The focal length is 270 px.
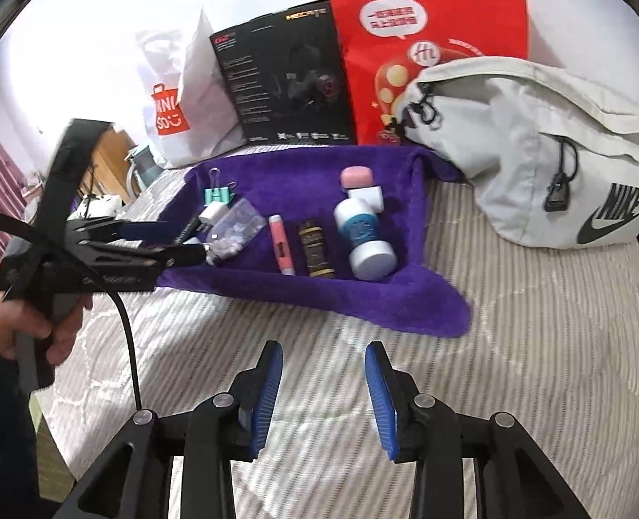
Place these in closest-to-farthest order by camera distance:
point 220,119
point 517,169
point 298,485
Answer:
point 298,485 → point 517,169 → point 220,119

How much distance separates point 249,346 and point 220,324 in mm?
42

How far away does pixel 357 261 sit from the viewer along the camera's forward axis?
0.22m

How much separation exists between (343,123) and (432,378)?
0.36 m

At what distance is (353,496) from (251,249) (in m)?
0.26

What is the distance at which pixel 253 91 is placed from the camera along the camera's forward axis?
37.7cm

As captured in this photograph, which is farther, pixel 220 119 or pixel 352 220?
pixel 220 119

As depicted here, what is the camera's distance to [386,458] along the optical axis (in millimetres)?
146

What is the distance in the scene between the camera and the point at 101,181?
35.29 inches

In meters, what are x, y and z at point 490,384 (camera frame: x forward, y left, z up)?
(0.160, -0.129, -0.092)

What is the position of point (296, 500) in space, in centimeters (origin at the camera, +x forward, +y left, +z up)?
(13.6, 1.7, -16.9)

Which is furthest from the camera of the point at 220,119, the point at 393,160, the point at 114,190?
the point at 114,190

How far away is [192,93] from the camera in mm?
356

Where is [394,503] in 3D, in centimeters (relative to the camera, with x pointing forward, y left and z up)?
(12.3, -5.0, -16.3)

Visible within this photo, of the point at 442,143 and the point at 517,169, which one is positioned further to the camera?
the point at 442,143

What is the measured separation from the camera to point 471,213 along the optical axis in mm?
268

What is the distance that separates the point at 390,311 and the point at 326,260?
81mm

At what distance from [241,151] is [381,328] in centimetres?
42.5

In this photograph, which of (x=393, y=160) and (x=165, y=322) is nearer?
(x=165, y=322)

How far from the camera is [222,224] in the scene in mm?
279

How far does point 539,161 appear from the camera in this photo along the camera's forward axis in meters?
0.16

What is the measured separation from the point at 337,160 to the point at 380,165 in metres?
0.06

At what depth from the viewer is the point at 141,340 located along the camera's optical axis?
253 mm
